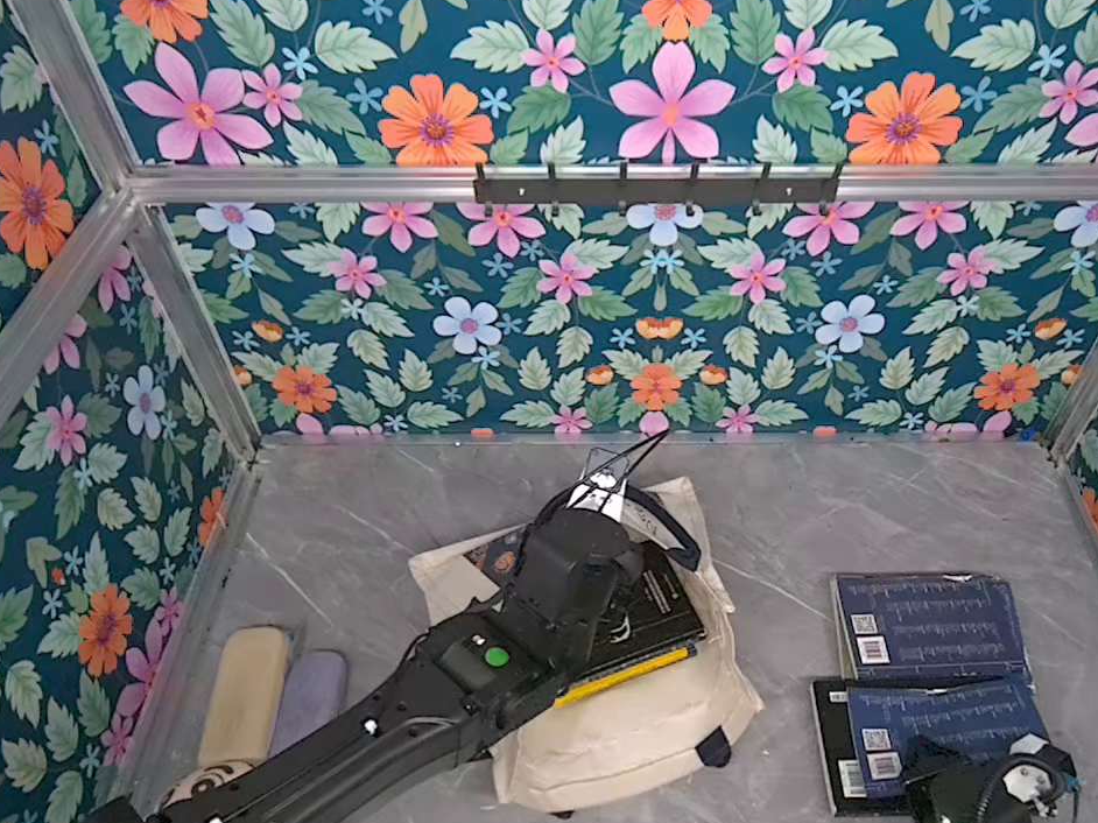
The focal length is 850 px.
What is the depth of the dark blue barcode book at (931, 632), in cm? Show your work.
True size ≈ 21.9 cm
Opposite edges: (836, 632), (1026, 632)
Size in pixels = 1026 - 836 = 190 px
Distance = focal length × true size / size in pixels = 850 × 21.9 / 190 = 98.0 cm
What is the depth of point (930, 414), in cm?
124.2
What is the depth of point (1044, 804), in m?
0.74
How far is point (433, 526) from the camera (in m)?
1.14
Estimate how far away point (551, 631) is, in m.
0.57
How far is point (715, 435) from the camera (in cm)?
126.4
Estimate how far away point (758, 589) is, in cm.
106.9
